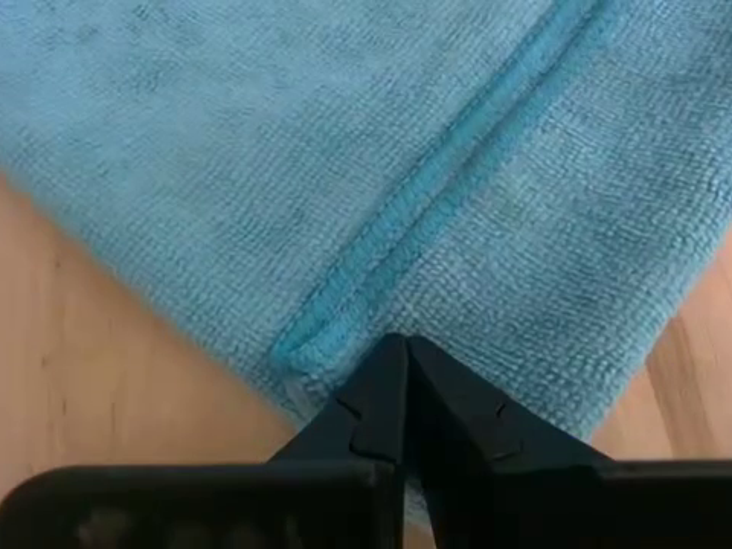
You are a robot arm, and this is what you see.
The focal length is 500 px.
- the point at [702, 112] observed depth: 4.6 inches
- estimated depth of the point at [380, 130]: 4.6 inches
- the point at [516, 29] rearward offset from the point at [243, 374]: 0.9 inches
